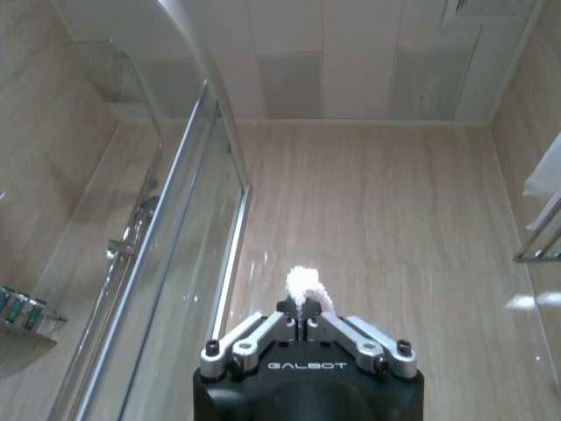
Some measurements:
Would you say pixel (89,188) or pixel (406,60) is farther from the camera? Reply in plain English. Of pixel (89,188) and pixel (406,60), the one with the larger depth is pixel (89,188).
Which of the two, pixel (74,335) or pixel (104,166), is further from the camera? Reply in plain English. Checking pixel (74,335) against pixel (104,166), the farther from the camera turns out to be pixel (104,166).
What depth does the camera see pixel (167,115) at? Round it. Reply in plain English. The distance between the lens and pixel (167,115) is 153 cm.
